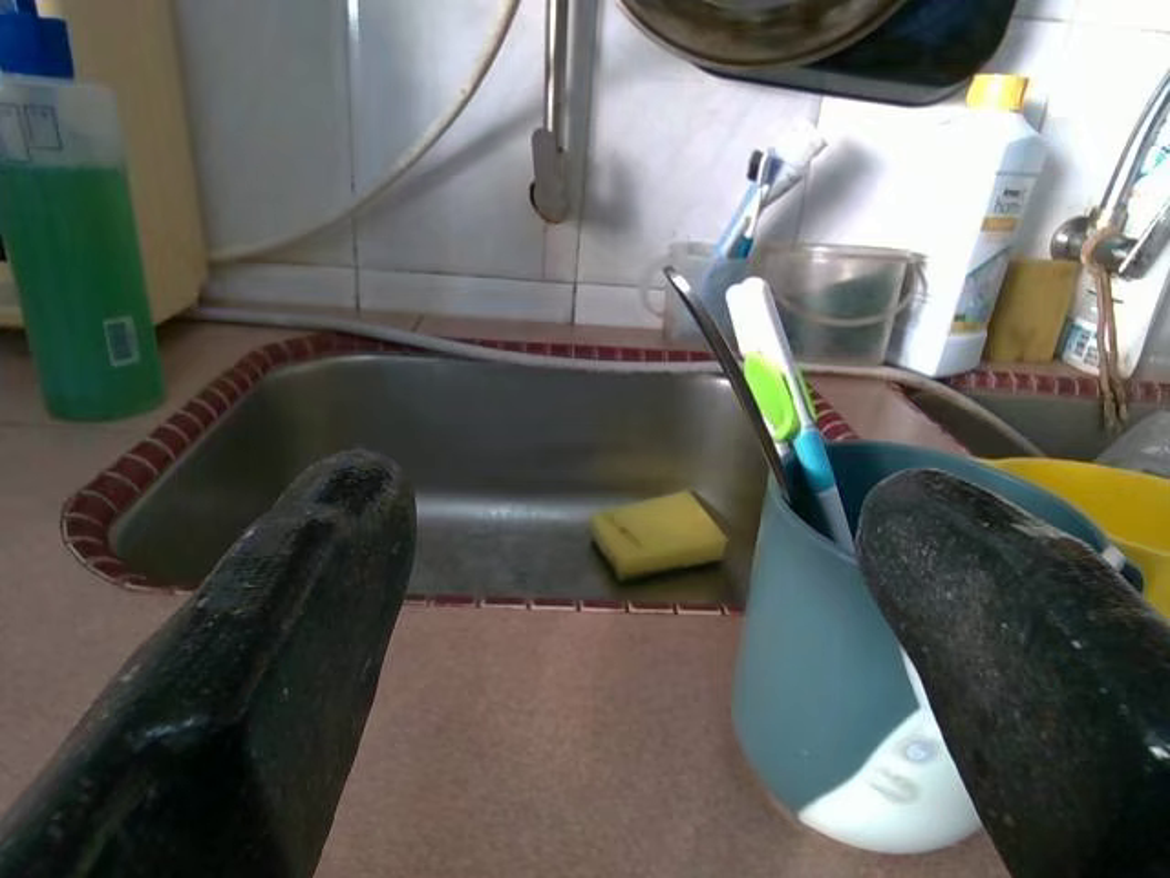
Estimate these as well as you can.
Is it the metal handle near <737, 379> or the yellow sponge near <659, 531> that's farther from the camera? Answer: yellow sponge
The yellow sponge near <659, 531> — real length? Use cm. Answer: 9.8
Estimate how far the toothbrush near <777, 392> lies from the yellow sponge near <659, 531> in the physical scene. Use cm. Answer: 39.9
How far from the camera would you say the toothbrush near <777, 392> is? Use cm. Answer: 20.1
